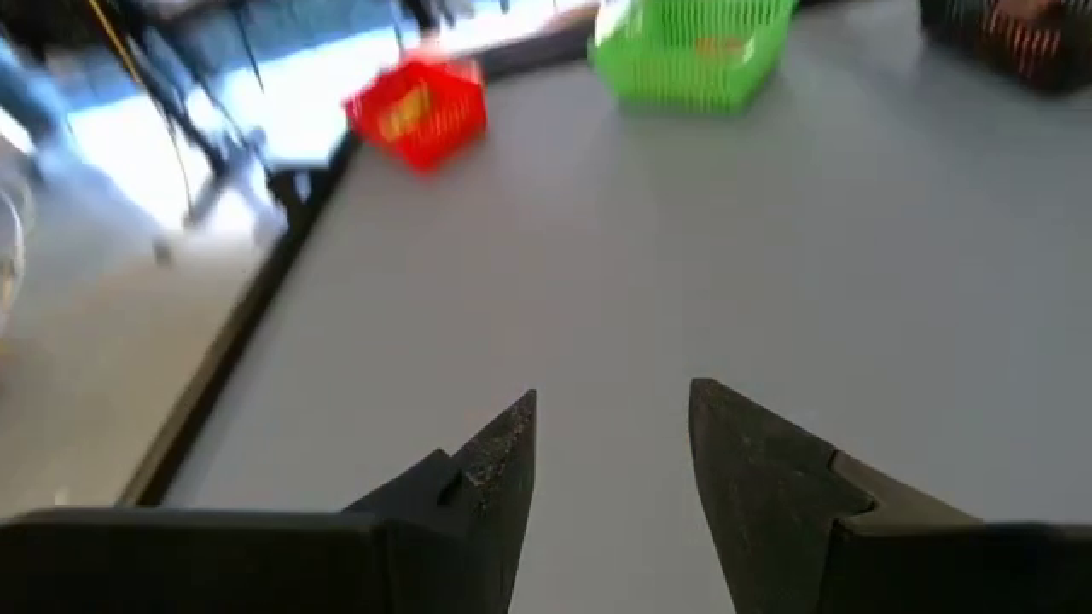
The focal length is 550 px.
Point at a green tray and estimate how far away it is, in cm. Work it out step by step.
Location: (710, 60)
Edge pixels: (589, 55), (778, 55)
Size in the image = 778 − 589 = 189 px
True size ≈ 16.5 cm
Depth = focal length × true size / size in the image = 550 × 16.5 / 189 = 48.0 cm
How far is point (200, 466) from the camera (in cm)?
38.8
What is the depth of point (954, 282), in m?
0.310
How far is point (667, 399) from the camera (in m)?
0.315
